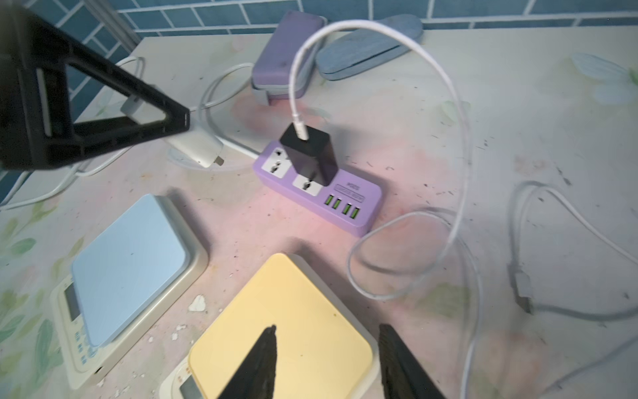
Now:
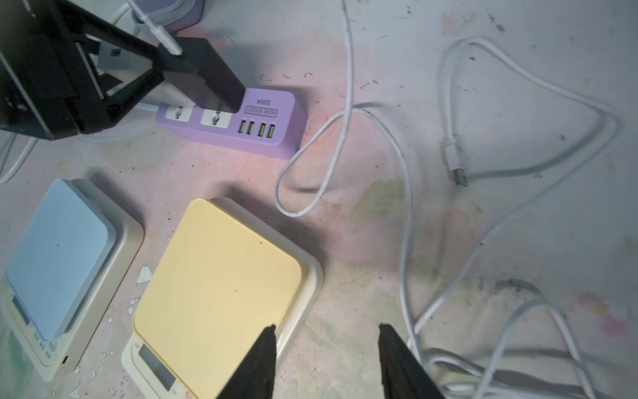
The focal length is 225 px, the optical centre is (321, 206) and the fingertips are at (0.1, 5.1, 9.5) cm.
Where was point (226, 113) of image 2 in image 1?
[317, 184]
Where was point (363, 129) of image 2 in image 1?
[436, 233]
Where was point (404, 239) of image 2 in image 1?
[469, 349]
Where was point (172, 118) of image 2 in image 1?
[268, 171]
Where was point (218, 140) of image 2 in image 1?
[303, 203]
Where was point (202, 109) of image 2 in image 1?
[297, 173]
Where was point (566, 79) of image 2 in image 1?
[629, 244]
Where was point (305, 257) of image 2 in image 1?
[371, 340]
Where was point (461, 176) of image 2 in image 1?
[530, 305]
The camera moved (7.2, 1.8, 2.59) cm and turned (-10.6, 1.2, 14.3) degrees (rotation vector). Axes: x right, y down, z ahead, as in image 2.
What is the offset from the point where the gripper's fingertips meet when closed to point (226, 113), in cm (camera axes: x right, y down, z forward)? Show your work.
In image 1: (317, 184)
Lens distortion: small
Corrected for the turn = (317, 184) rotated by (10.6, -1.2, -14.3) degrees = (301, 143)
Shift in x = 301 − 226 = 75 px
Pixels from centre = 301 − 321 = -20 px
Depth = (focal length × move right − pixels from centre × move ahead) ÷ shift = (225 × 7.2 − (-20) × 2.59) ÷ 75 = (1620 − (-51.8)) ÷ 75 = 1671.8 ÷ 75 = 22.3 cm
Right of the camera ≈ -9.6 cm
Down from the camera ≈ -8.6 cm
Offset = (right, down, depth) − fingertips = (-9.6, -8.6, 22.3) − (0.1, 5.1, 9.5) = (-9.7, -13.7, 12.8) cm
Between the fingers? no
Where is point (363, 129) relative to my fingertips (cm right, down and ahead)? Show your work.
In image 1: (436, 233)
Lens distortion: small
Corrected for the turn = (436, 233) rotated by (10.6, -1.2, -14.3) degrees = (429, 163)
Shift in x = 429 − 363 = 66 px
Pixels from centre = 429 − 321 = 108 px
Depth = (focal length × move right − pixels from centre × move ahead) ÷ shift = (225 × 7.2 − 108 × 2.59) ÷ 66 = (1620 − 279.72) ÷ 66 = 1340.28 ÷ 66 = 20.3 cm
Right of the camera ≈ 3.7 cm
Down from the camera ≈ -6.5 cm
Offset = (right, down, depth) − fingertips = (3.7, -6.5, 20.3) − (0.1, 5.1, 9.5) = (3.6, -11.6, 10.8) cm
Between the fingers? no
